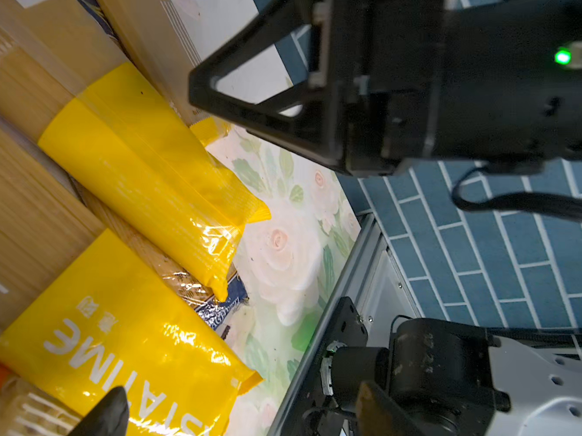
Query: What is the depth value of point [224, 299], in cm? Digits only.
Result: 21.3
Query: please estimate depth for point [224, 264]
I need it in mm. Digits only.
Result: 199
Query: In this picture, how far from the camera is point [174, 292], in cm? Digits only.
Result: 17.9
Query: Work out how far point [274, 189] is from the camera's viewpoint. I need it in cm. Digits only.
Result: 36.1
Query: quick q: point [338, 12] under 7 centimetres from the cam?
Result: no
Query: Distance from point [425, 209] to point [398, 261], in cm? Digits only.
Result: 11.7
